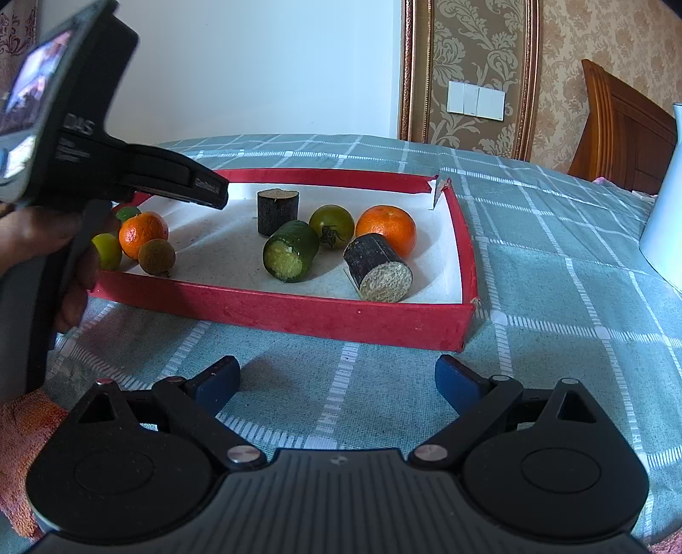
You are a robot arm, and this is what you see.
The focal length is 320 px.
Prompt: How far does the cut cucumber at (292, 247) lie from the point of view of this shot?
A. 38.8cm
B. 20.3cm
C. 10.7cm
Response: B

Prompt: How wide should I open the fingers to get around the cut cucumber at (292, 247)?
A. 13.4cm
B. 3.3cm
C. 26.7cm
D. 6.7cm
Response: B

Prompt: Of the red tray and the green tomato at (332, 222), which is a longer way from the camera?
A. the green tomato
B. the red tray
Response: A

